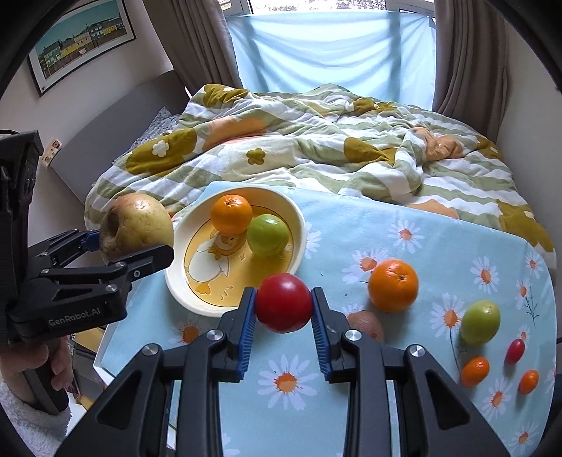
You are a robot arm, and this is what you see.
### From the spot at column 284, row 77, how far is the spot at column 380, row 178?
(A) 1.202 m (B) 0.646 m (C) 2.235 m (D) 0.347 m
(A) 1.202 m

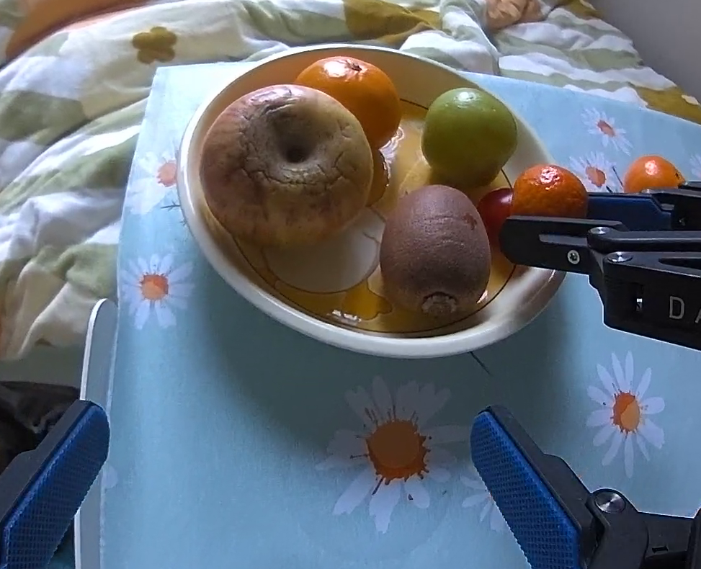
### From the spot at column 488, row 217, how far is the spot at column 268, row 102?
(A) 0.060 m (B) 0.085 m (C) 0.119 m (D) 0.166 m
(C) 0.119 m

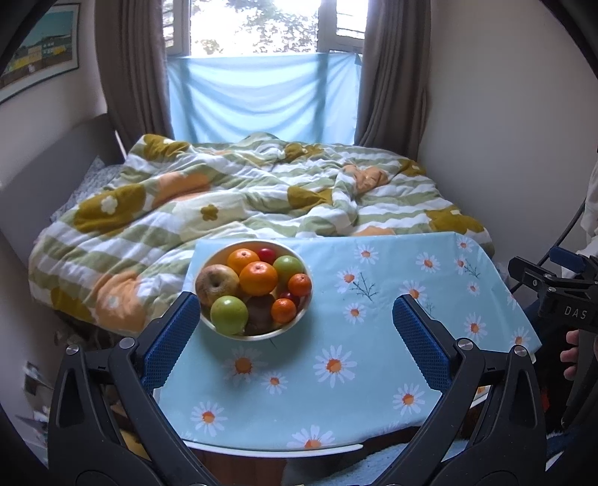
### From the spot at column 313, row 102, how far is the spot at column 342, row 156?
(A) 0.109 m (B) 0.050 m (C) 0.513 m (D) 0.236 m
(C) 0.513 m

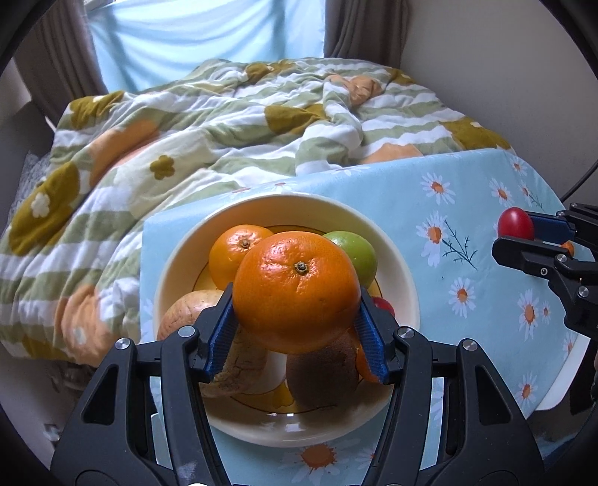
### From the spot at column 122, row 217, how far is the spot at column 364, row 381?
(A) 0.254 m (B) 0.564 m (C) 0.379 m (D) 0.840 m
(B) 0.564 m

